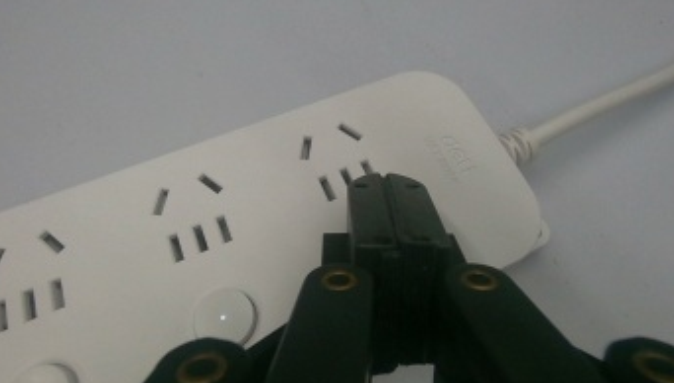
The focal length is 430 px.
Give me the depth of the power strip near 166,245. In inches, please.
Seen from the camera, the power strip near 166,245 lies at a depth of 4.3 in.
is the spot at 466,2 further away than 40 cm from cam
no
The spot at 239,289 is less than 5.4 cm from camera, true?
no
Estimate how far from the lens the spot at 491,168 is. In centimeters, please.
From where the picture was taken, the spot at 491,168 is about 12.0 cm away.
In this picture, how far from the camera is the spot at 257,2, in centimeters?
The distance from the camera to the spot at 257,2 is 19.2 cm.
